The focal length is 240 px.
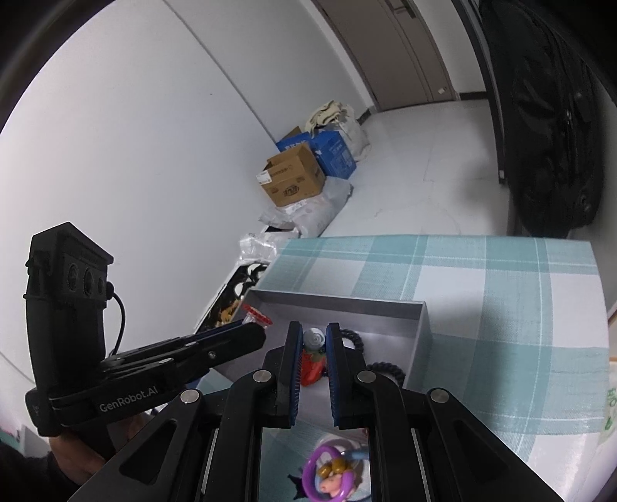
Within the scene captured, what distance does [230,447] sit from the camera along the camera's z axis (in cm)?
4.6

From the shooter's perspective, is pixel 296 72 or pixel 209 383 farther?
pixel 296 72

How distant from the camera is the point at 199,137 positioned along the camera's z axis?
2.956 ft

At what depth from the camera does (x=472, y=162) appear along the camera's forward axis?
91.6cm

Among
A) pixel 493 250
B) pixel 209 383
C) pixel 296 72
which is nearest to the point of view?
pixel 493 250

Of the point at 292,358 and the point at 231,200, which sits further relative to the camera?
the point at 231,200

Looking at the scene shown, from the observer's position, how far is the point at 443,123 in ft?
4.259

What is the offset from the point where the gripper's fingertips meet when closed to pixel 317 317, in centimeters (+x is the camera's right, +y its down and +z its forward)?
(0.2, 1.3, 10.6)

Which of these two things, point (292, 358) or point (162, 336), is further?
point (162, 336)

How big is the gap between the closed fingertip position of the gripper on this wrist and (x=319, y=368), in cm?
9.4

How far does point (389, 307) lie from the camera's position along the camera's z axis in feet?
0.543

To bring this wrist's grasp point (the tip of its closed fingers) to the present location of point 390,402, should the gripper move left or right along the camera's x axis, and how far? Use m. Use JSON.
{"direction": "right", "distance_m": 0.023}

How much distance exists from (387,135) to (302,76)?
0.784m

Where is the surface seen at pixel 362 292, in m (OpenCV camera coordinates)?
(0.052, 0.027, 0.257)

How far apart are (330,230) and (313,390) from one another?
948mm

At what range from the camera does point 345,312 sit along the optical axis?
0.204m

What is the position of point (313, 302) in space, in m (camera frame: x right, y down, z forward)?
(-0.001, 0.031, 0.213)

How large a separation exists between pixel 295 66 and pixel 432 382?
6.271 ft

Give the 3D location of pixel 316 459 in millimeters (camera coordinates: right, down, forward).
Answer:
(1, 160, 151)

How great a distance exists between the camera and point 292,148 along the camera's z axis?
1.095 meters

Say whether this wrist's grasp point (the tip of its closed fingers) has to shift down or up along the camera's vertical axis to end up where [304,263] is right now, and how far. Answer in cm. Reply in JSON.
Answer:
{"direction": "up", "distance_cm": 4.2}

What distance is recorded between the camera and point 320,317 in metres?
0.233

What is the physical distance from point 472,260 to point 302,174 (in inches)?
37.73

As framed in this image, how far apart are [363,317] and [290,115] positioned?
152.6 cm

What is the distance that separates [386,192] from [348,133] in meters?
0.525

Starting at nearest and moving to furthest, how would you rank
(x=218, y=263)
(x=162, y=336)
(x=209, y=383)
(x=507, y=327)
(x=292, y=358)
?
(x=292, y=358), (x=507, y=327), (x=209, y=383), (x=162, y=336), (x=218, y=263)

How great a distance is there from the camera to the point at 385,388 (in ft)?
0.234
